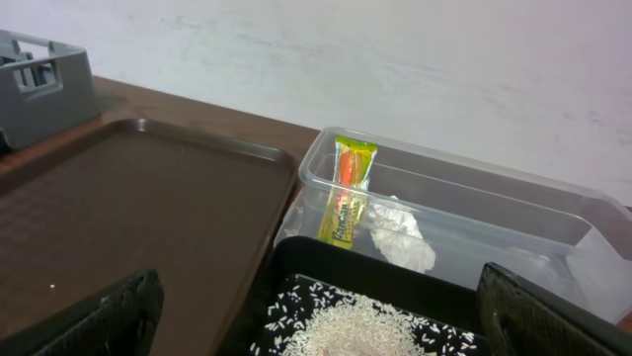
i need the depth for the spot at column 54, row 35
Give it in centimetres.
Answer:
roughly 65.5 cm
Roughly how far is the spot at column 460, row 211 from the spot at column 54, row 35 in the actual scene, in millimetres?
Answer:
roughly 833 mm
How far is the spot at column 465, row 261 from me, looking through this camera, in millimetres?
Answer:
roughly 338 mm
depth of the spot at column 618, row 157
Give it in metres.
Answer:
roughly 0.517 m
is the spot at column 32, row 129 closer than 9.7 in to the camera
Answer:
nope
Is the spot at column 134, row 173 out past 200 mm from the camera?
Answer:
yep
